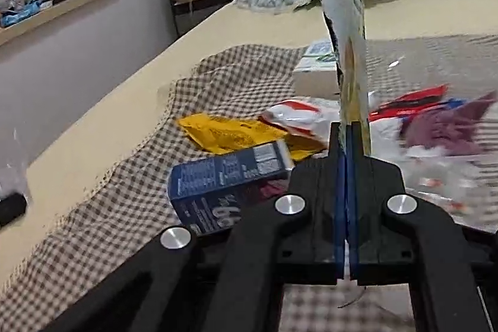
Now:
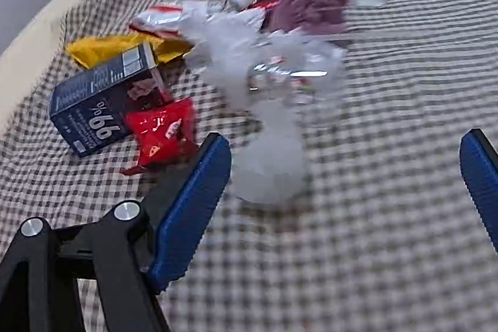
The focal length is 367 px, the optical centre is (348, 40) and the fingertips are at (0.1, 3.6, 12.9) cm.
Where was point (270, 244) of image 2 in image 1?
out of view
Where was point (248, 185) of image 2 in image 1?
[393, 301]
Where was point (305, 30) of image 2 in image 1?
[447, 149]
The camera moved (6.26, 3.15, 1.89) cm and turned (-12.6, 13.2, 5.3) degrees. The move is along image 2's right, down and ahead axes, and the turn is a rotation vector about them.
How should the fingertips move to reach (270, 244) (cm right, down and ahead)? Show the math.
In image 1: out of view, so can't triangulate
Depth ≈ 21.8 cm
Right of the camera ≈ -5.2 cm
Down from the camera ≈ 13.9 cm
Offset = (right, down, depth) - fingertips = (-5.2, 13.9, 21.8) - (0.1, 3.6, 12.9) = (-5.3, 10.3, 8.9) cm
Would the fingertips close on that exact spot? no
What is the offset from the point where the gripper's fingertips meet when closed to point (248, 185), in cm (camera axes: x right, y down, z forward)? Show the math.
In image 1: (393, 301)
Lens distortion: too large to triangulate
Depth ≈ 24.0 cm
Right of the camera ≈ -7.1 cm
Down from the camera ≈ 10.3 cm
Offset = (right, down, depth) - fingertips = (-7.1, 10.3, 24.0) - (0.1, 3.6, 12.9) = (-7.2, 6.7, 11.1) cm
Would the fingertips close on that exact spot? no
